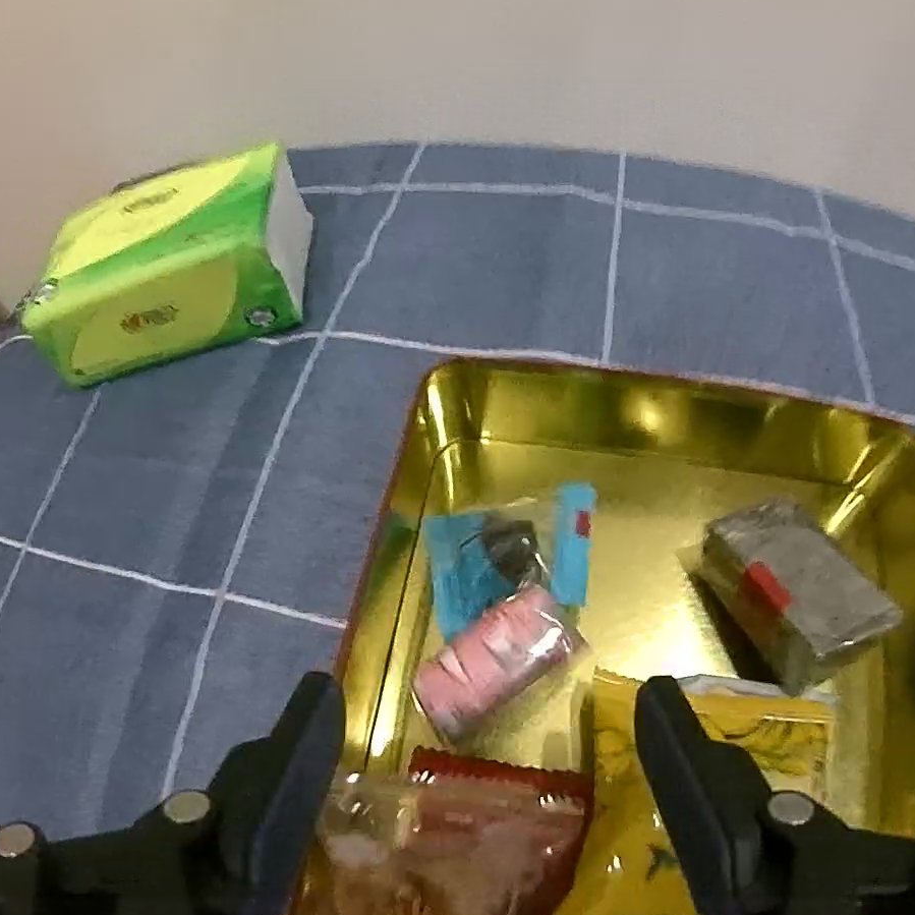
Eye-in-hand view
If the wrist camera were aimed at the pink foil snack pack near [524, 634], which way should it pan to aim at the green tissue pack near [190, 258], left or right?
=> left
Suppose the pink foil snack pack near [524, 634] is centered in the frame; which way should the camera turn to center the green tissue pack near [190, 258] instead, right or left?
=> left
